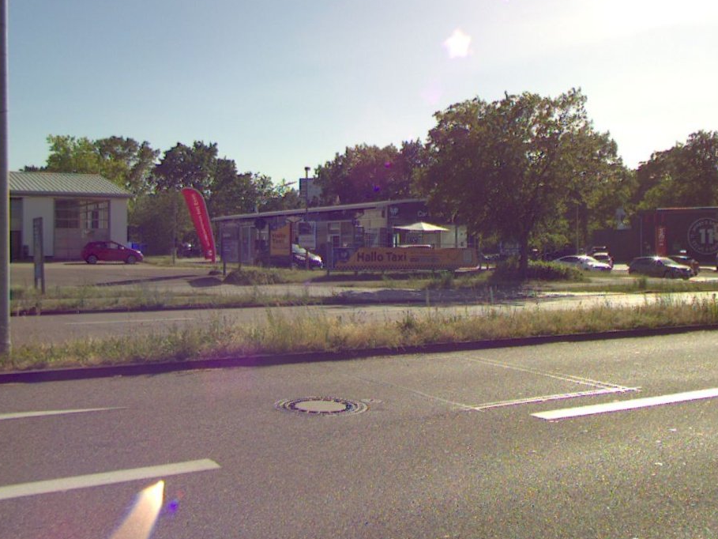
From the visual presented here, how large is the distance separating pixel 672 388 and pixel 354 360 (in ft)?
11.8

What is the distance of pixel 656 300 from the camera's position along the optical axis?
46.4ft

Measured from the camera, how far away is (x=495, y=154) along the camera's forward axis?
34.4 metres

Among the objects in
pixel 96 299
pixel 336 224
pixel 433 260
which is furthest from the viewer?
pixel 336 224

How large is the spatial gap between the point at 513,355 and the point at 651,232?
62.0 meters

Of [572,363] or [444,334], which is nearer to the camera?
[572,363]

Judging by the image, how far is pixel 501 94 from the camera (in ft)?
115

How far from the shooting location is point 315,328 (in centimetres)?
1020

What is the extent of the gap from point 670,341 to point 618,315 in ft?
5.18

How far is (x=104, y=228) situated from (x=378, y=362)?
167 feet

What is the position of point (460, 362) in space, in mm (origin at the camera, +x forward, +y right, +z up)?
(9343, 1211, -1058)

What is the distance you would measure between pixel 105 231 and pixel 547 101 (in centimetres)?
3473

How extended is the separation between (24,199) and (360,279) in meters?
31.6

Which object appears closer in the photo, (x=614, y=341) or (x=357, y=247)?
(x=614, y=341)

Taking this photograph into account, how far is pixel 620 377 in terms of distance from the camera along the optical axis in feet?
27.8

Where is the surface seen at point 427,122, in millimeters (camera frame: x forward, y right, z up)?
(34414, 3039, 6264)

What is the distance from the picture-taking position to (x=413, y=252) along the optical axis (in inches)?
1510

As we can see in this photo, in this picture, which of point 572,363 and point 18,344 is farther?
point 572,363

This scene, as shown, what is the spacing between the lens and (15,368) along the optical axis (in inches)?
311

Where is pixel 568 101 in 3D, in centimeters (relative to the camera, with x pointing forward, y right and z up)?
(3591, 967, 746)

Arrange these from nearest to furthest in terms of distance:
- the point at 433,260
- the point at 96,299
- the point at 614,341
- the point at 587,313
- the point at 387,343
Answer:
the point at 387,343
the point at 614,341
the point at 587,313
the point at 96,299
the point at 433,260

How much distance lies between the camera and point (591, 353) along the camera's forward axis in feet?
33.4

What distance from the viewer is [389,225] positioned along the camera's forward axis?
48.6 m
